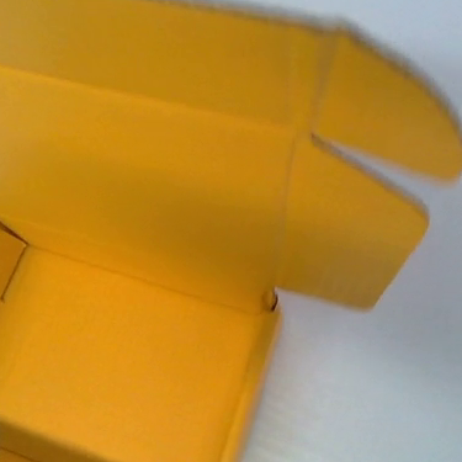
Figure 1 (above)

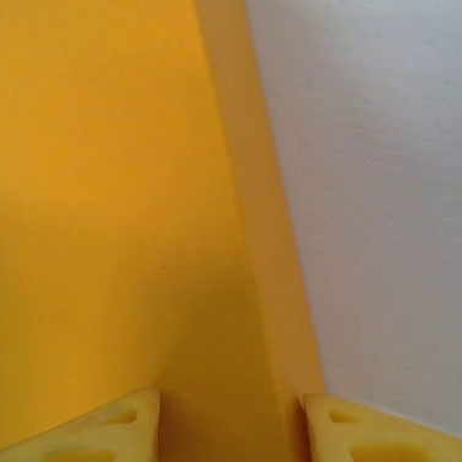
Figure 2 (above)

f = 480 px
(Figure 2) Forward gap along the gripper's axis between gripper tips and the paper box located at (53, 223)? 2.4 centimeters
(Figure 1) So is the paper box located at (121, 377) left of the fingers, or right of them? Left
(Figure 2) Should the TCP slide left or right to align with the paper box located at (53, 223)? Left
